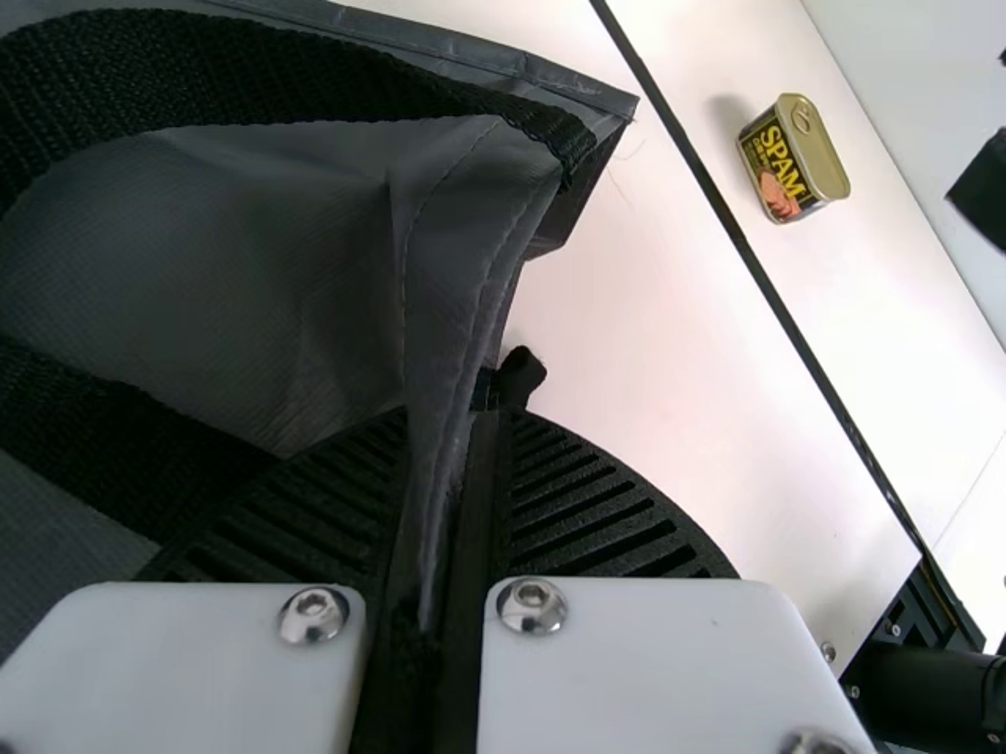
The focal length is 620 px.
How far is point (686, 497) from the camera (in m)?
0.380
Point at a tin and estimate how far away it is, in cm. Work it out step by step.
Position in the image: (794, 157)
Edges: (768, 108), (812, 209)
Size in pixels = √((812 − 768)² + (209 − 108)²) = 110 px
Actual size ≈ 8.4 cm
Distance from the camera = focal length × actual size ÷ size in pixels = 620 × 8.4 ÷ 110 = 47.3 cm
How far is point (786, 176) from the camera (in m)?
0.468
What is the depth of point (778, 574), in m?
0.407
